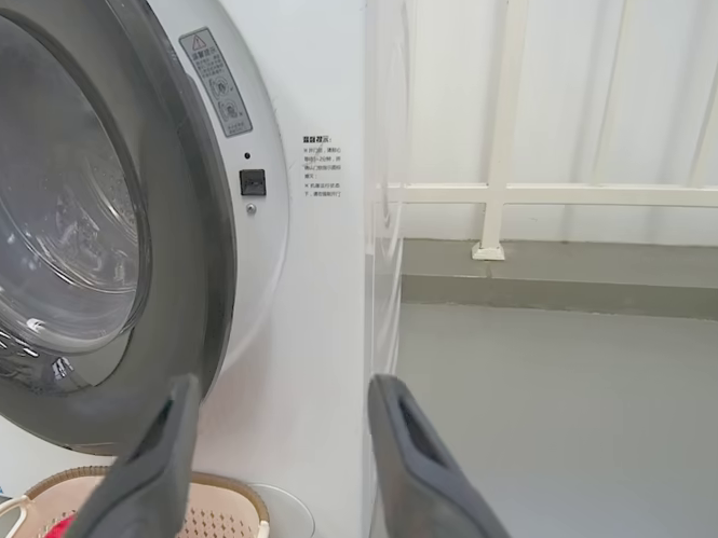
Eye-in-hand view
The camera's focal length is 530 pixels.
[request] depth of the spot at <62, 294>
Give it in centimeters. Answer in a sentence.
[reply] The depth of the spot at <62, 294> is 53 cm.
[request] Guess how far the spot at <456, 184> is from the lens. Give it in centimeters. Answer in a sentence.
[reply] The distance from the camera to the spot at <456, 184> is 120 cm.
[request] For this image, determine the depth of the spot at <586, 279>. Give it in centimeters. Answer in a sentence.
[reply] The distance from the camera to the spot at <586, 279> is 120 cm.
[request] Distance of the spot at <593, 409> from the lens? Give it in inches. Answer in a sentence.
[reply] From the viewpoint of this photo, the spot at <593, 409> is 35 in away.
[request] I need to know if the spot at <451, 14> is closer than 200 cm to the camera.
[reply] Yes.
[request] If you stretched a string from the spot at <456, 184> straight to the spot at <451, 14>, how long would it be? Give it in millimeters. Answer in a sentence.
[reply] The real-world distance between the spot at <456, 184> and the spot at <451, 14> is approximately 333 mm.
